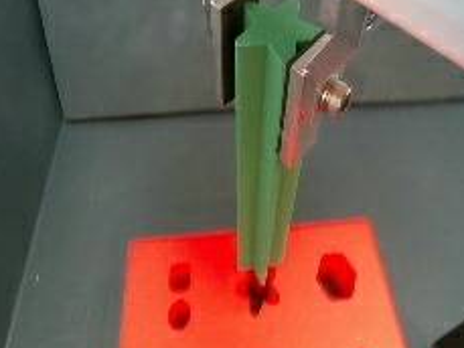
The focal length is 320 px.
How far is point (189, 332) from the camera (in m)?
0.257
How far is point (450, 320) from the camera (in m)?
0.317
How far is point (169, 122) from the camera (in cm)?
42.9
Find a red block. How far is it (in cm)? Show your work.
Location: (327, 332)
Edges: (122, 327), (400, 327)
Size in pixels = 400 − 122 = 278 px
Real size ≈ 23.0 cm
Distance = focal length × real size ÷ size in pixels = 320 × 23.0 ÷ 278 = 26.5 cm
